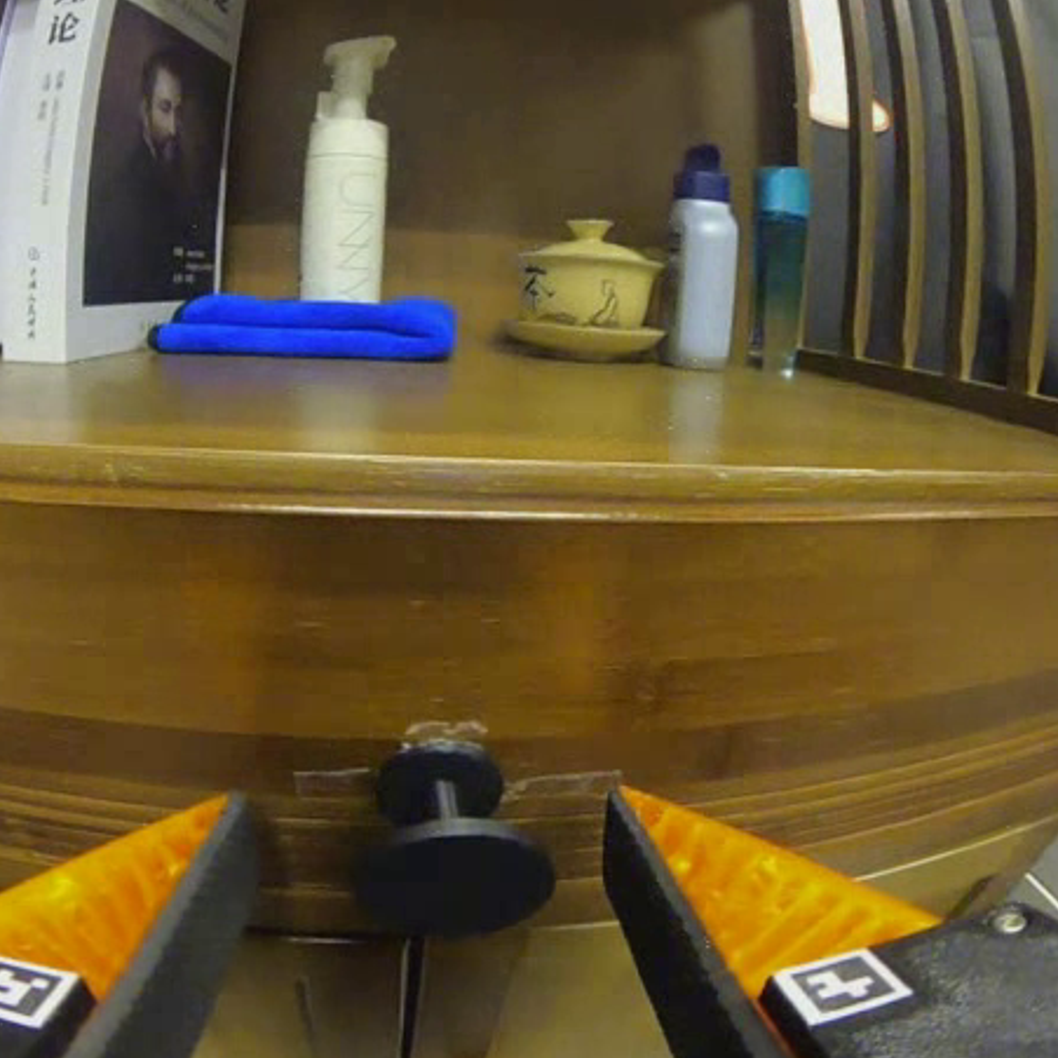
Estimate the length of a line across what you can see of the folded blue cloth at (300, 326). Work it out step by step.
True size ≈ 12.8 cm
Edge pixels: (163, 325), (454, 329)
Apparent size = √((454 − 163)² + (329 − 325)²) = 291 px
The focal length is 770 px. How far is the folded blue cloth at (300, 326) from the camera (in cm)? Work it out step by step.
Depth = focal length × true size / apparent size = 770 × 12.8 / 291 = 33.9 cm
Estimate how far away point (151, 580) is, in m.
0.13
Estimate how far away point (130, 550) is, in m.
0.13
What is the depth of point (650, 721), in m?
0.15
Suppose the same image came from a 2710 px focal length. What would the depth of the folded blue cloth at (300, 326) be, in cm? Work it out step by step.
Depth = focal length × true size / apparent size = 2710 × 12.8 / 291 = 119.2 cm
